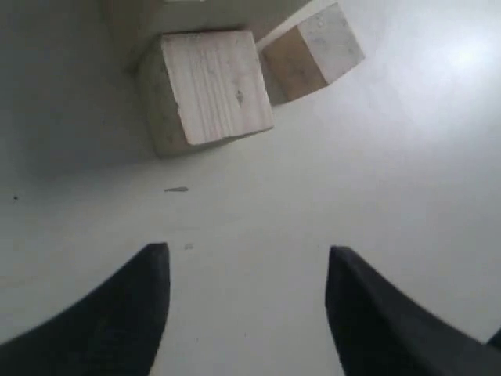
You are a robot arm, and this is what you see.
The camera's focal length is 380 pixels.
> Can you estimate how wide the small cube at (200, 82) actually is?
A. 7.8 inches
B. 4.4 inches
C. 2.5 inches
C
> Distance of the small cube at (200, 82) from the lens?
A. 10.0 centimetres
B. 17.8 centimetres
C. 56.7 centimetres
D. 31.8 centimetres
B
